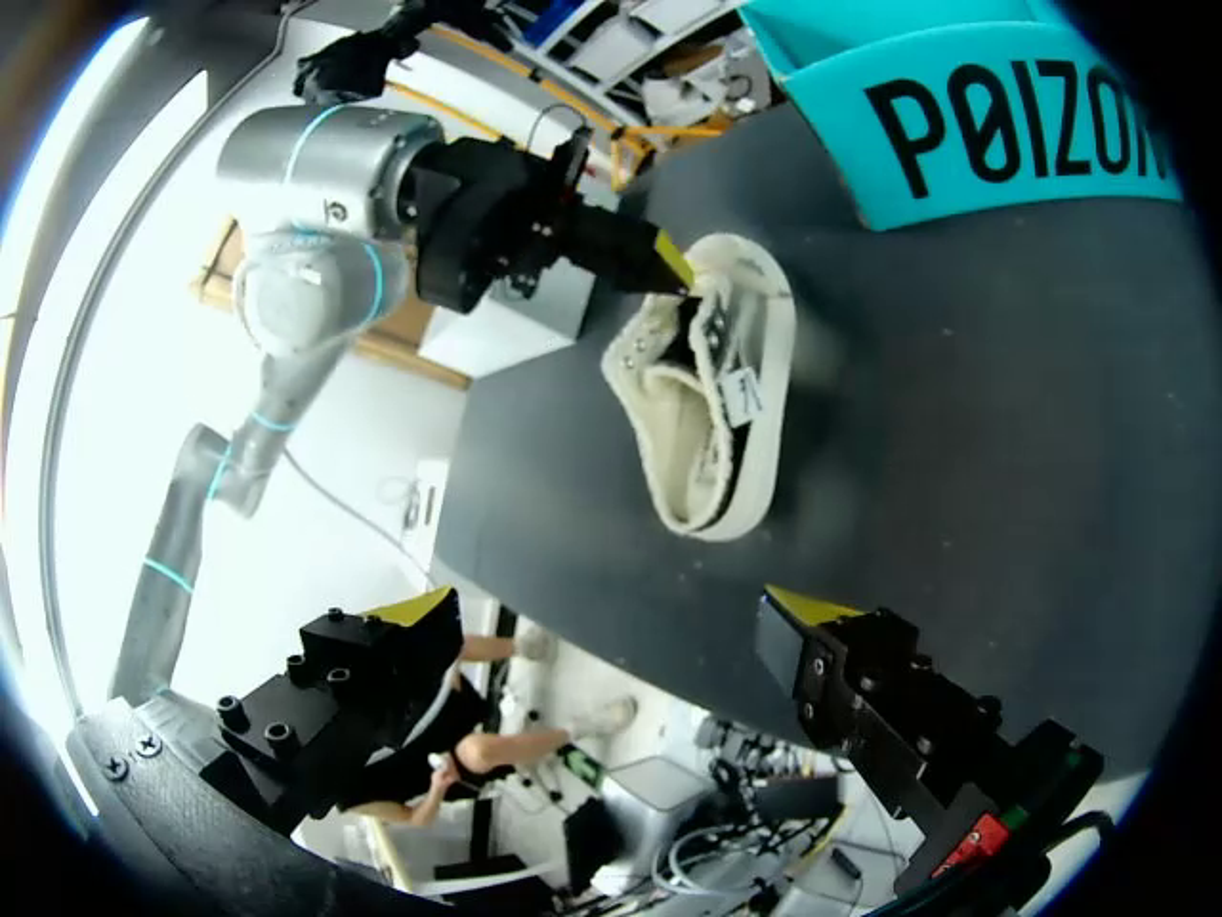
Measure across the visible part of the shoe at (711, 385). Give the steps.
Real size ≈ 13.3 cm
Endpoints: (602, 371), (786, 396)
Apparent size = √((786 − 602)² + (396 − 371)²) = 186 px
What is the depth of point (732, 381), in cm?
24.9
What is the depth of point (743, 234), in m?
0.355
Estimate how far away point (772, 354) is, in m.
0.261
